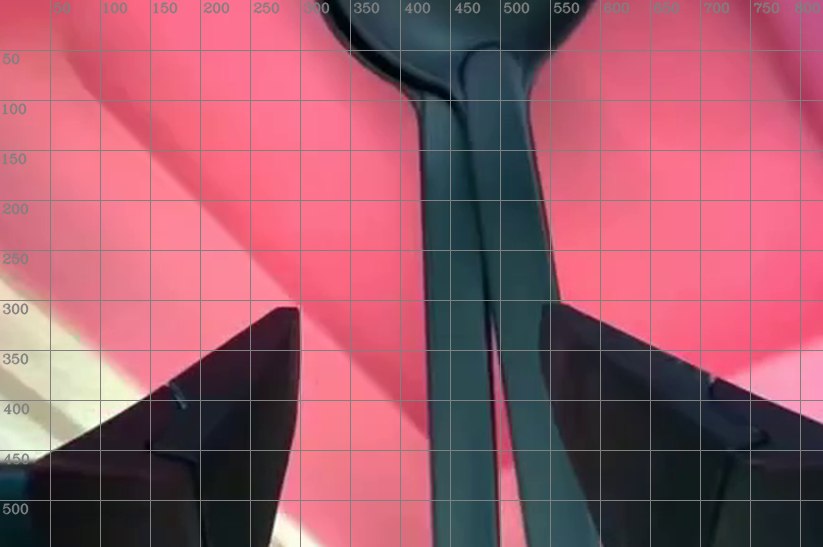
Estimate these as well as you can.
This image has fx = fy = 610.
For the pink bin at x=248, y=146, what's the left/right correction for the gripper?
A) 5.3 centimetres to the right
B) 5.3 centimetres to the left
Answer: B) 5.3 centimetres to the left
